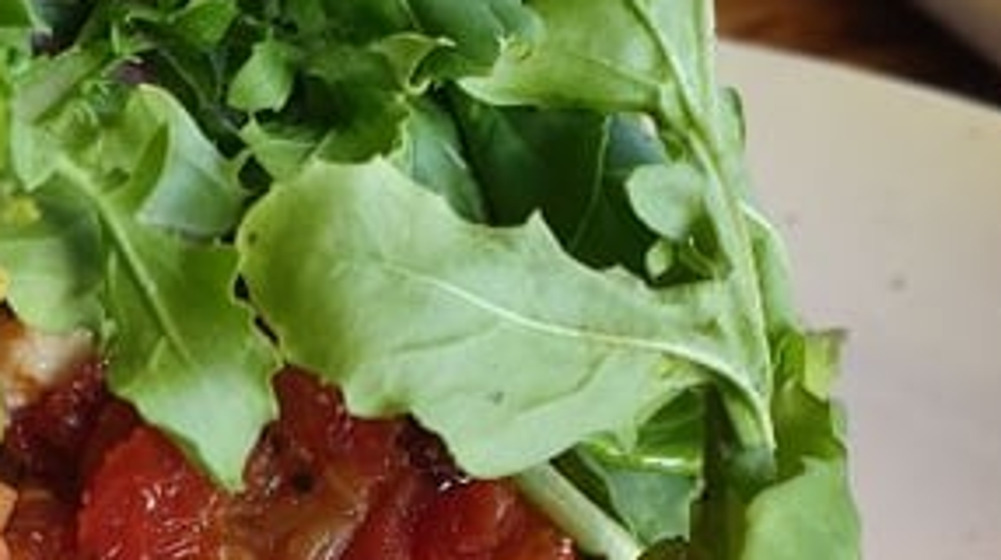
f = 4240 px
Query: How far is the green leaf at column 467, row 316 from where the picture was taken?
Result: 28.0 cm.
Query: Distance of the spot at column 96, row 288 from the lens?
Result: 28.5 cm.
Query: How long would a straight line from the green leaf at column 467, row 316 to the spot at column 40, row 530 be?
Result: 4.8 cm.
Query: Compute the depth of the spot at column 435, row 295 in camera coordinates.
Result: 27.9 cm.
